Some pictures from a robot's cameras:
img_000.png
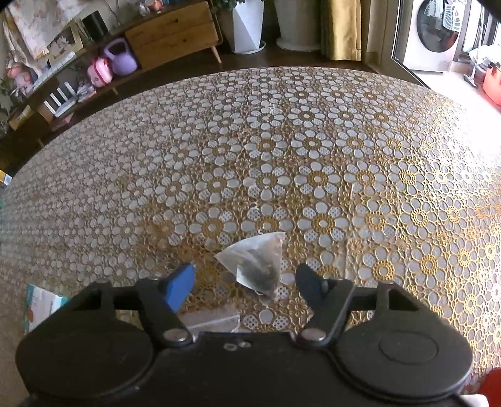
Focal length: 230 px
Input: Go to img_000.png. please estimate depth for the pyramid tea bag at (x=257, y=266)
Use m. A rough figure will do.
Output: The pyramid tea bag at (x=257, y=266) sits about 0.16m away.
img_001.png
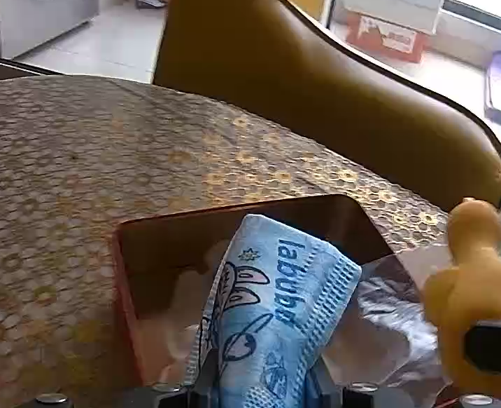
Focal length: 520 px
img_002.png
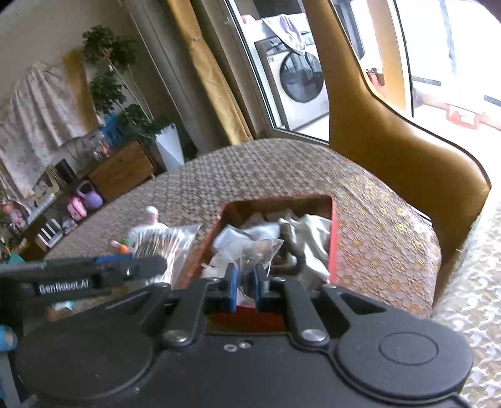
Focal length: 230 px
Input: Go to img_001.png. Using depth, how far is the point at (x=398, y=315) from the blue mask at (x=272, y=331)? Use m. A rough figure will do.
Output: I'd say 0.20m.
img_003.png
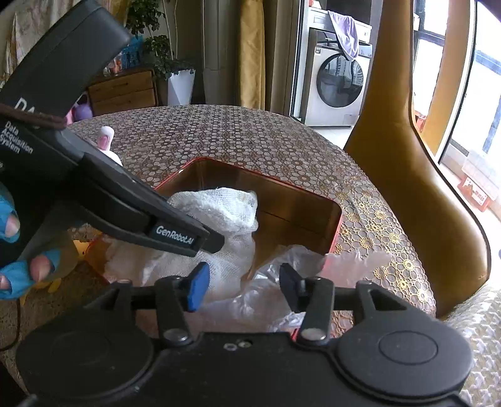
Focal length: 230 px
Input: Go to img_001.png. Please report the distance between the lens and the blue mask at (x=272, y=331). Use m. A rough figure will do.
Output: Around 0.12m.
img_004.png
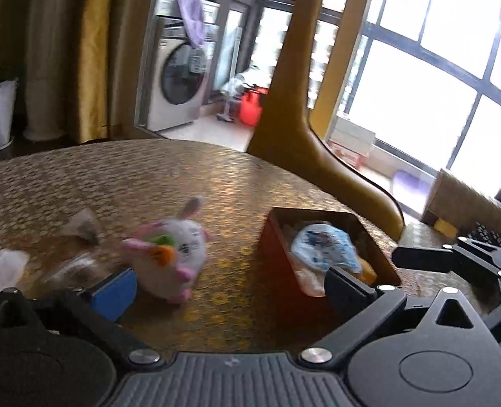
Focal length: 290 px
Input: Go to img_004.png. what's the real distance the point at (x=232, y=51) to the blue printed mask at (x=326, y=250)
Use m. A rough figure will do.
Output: About 2.54m apart.
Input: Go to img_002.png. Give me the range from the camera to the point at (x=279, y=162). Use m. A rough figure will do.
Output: Looks like 0.56m.
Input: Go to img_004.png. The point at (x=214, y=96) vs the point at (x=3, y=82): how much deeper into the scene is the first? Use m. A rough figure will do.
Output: Approximately 1.50m.
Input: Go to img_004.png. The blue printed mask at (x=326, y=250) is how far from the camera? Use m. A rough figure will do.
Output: Maybe 0.42m.
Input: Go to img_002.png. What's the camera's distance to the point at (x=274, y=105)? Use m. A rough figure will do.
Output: Around 1.67m.
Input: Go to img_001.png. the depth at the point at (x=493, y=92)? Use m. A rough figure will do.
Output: Depth: 1.96m.
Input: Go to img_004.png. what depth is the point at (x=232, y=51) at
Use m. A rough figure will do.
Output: Looks like 2.46m.
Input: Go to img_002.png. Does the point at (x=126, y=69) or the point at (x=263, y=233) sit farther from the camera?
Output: My answer is the point at (x=126, y=69).
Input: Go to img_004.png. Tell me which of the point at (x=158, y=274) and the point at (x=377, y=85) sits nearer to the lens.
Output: The point at (x=158, y=274) sits closer.
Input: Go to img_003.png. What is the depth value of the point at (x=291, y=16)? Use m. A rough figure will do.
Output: Close to 1.06m.
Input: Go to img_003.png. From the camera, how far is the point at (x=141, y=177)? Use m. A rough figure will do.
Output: Maybe 0.35m.
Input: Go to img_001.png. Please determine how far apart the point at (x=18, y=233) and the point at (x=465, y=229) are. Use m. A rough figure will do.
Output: My estimate is 0.34m.
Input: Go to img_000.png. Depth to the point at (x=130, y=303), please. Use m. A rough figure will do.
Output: I'd say 0.08m.
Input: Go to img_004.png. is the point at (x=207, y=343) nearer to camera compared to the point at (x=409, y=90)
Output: yes
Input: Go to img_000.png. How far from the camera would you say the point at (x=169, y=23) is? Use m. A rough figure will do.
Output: Roughly 0.91m.
